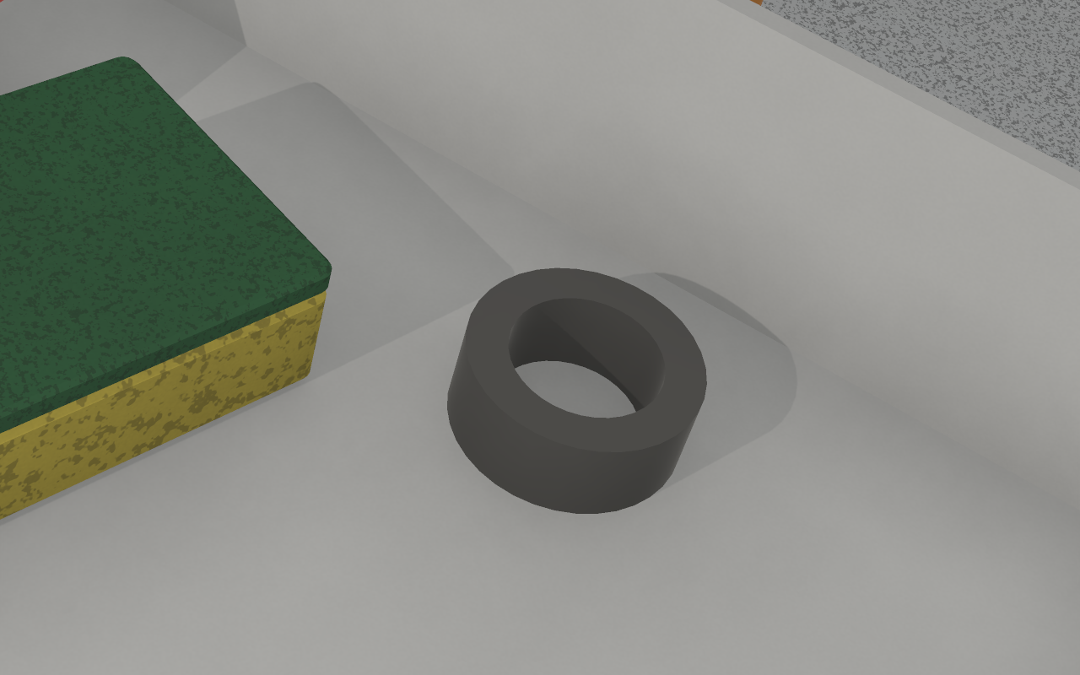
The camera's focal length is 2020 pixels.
<question>hey which is further back, pixel column 474, row 440 or pixel column 866, row 50</question>
<answer>pixel column 866, row 50</answer>
<question>Guess how far pixel column 288, row 370 is from the lens. [inches]</question>
<answer>15.5</answer>
<question>In this picture, how far from the camera is pixel column 72, row 500? [inches]</question>
<answer>14.6</answer>
<question>Could you estimate how far pixel column 485, row 386 is from the camera? [inches]</question>
<answer>15.2</answer>
<question>what is distance between pixel column 72, row 500 and pixel column 86, row 261
[inches]</question>
<answer>1.7</answer>
<question>What's the camera depth reading for pixel column 1021, row 288? [inches]</question>
<answer>15.9</answer>
<question>So how far is pixel column 1021, row 288 from pixel column 485, row 386? [inches]</question>
<answer>4.3</answer>
